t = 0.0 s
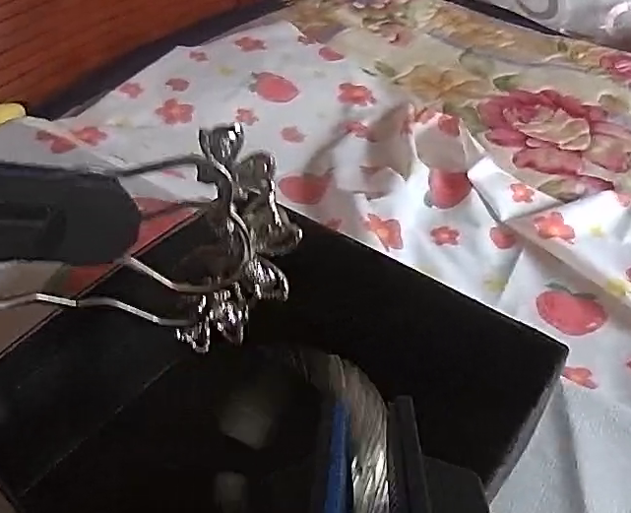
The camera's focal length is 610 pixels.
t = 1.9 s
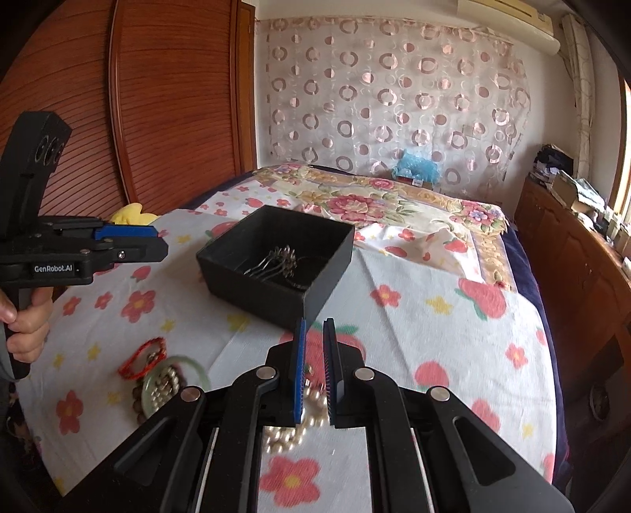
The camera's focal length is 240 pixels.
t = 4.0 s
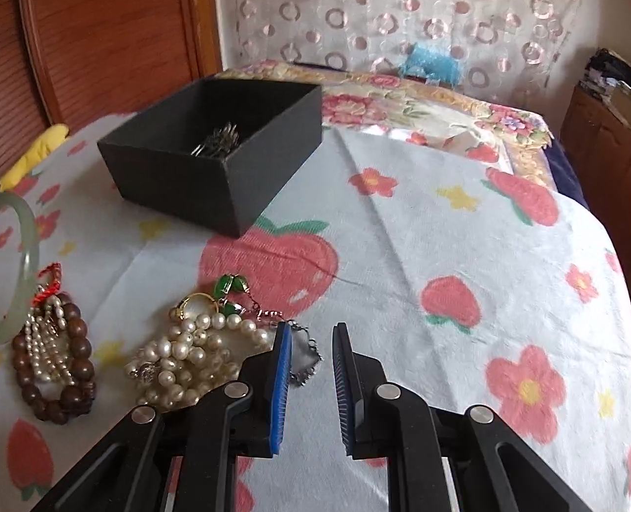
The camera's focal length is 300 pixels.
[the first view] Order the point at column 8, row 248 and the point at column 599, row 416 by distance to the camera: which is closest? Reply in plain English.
For the point at column 8, row 248 versus the point at column 599, row 416, closer to the camera is the point at column 8, row 248.
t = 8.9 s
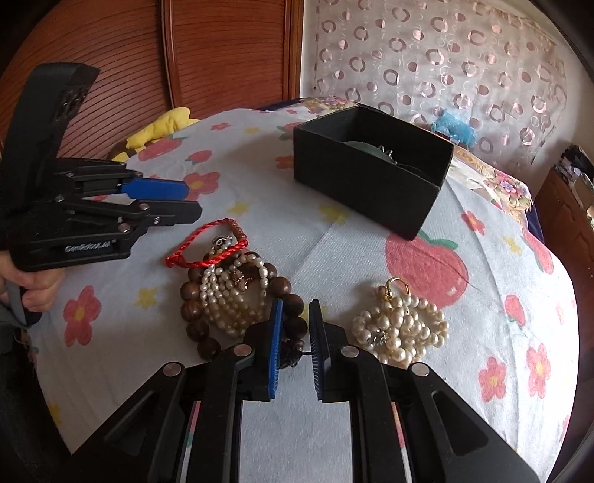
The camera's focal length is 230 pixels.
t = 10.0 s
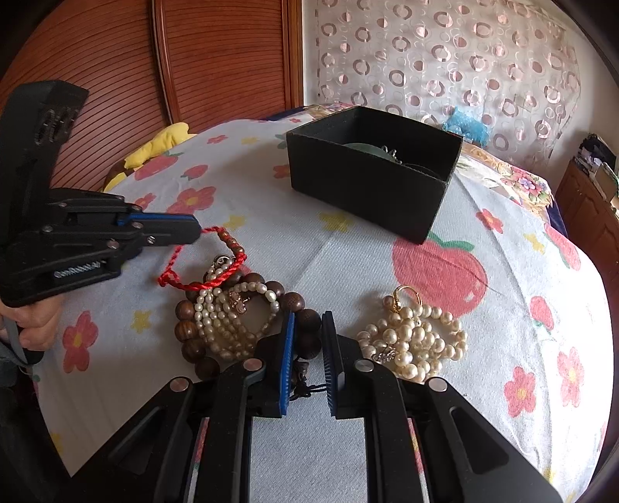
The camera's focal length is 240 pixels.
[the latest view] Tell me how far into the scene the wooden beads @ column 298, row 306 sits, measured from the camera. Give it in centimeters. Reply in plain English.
The wooden beads @ column 298, row 306 is at a depth of 12.7cm.
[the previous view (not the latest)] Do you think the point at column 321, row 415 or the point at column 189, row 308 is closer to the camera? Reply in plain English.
Between the point at column 189, row 308 and the point at column 321, row 415, the nearer to the camera turns out to be the point at column 321, row 415.
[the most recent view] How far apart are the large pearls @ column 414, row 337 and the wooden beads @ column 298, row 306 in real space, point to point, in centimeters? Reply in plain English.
The real-world distance between the large pearls @ column 414, row 337 and the wooden beads @ column 298, row 306 is approximately 6.3cm.
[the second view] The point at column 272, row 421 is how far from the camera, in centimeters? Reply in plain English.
The point at column 272, row 421 is at a depth of 6.4cm.
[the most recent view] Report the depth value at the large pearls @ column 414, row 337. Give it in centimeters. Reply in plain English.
The large pearls @ column 414, row 337 has a depth from the camera of 10.6cm.
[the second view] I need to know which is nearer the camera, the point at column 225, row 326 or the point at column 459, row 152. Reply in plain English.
The point at column 225, row 326 and the point at column 459, row 152 differ in depth, and the closer of them is the point at column 225, row 326.
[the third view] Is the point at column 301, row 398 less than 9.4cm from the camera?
No.
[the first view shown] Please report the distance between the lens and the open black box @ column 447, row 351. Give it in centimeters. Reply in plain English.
From where the picture was taken, the open black box @ column 447, row 351 is about 17.5cm away.
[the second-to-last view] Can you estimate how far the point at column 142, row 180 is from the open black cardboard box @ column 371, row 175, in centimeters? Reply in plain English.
From the open black cardboard box @ column 371, row 175 to the point at column 142, row 180 it is 17.8cm.
